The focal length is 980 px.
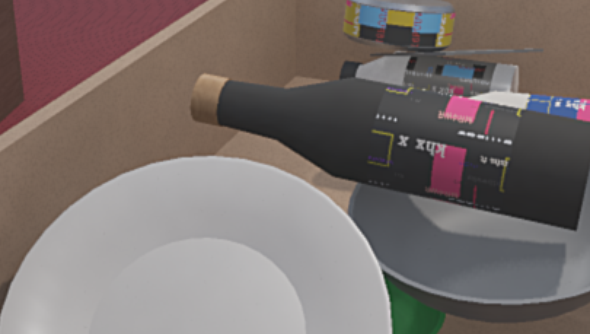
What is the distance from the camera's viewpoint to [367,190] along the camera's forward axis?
0.587 meters

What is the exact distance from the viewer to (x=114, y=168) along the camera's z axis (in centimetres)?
61.3

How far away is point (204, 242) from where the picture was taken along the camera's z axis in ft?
1.707

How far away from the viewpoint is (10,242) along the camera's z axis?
52.0 centimetres

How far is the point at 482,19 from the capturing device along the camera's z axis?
0.828 meters

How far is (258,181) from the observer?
52.4cm

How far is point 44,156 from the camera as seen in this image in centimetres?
53.6
